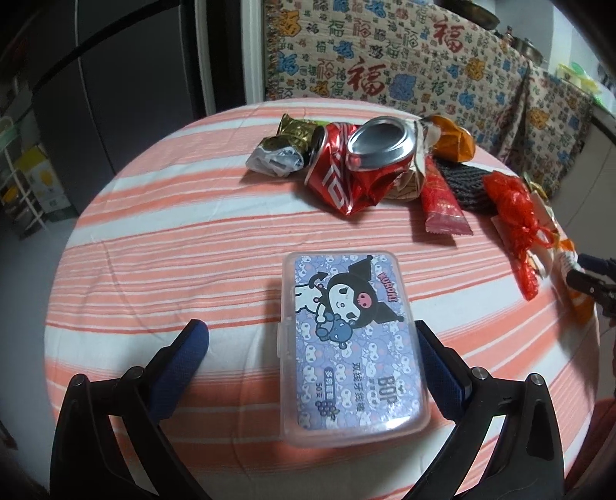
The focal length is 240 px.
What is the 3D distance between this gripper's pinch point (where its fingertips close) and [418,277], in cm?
8.2

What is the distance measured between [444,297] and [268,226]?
0.14 meters

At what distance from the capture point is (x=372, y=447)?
8.7 centimetres

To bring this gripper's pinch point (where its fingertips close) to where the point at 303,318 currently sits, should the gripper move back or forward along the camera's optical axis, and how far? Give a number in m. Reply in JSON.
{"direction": "back", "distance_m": 0.035}

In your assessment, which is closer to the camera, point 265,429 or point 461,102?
point 265,429

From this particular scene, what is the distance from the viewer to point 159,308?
0.416ft

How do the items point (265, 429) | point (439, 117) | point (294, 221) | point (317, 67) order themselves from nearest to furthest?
point (265, 429)
point (294, 221)
point (439, 117)
point (317, 67)

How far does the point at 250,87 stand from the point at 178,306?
650 mm

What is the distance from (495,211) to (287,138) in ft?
0.77

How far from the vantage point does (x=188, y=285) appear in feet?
0.46

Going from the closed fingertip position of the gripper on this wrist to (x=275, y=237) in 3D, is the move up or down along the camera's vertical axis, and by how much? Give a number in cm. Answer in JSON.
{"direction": "up", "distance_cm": 4.7}

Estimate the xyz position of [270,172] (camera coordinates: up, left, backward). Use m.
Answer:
(0.073, 0.032, -0.199)

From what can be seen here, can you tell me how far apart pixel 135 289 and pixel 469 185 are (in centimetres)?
32.3

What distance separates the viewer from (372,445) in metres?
0.09

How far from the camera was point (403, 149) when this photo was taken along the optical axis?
0.14 metres

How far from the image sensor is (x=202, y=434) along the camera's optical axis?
8.6cm

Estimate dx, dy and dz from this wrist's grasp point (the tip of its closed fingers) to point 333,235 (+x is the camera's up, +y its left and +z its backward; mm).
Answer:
(49, -19, -39)

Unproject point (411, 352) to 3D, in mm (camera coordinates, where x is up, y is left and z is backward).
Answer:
(-40, -44, -86)

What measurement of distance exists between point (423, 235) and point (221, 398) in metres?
0.18

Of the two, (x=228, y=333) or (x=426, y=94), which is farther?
(x=426, y=94)

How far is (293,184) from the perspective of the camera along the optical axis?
20.4cm

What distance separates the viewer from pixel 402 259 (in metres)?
0.16

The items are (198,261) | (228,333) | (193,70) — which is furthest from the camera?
(193,70)

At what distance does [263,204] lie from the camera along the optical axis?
0.19 meters

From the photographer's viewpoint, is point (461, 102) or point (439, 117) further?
point (461, 102)

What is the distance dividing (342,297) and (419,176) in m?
0.13

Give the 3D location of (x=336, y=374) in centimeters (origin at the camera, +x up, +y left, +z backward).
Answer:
(-4.5, -1.1, -8.1)
